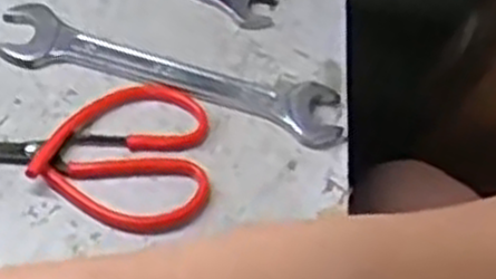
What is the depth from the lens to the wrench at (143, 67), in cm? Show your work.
Opposite edges: (0, 43), (345, 138)
True span across the view ≈ 20.2 cm
Apparent span = √((345 − 0)² + (138 − 43)²) = 358 px
Focal length ≈ 880 px
Distance = focal length × true span ÷ apparent span = 880 × 20.2 ÷ 358 = 49.7 cm
